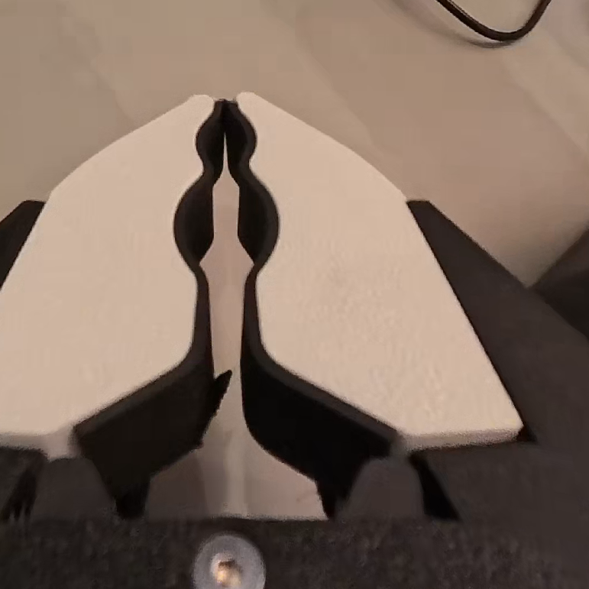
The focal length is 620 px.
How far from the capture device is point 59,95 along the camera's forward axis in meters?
0.170

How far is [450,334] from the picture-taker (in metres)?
0.080

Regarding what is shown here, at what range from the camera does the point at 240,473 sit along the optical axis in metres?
0.170

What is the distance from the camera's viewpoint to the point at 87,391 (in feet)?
0.230

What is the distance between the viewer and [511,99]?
23.7 cm
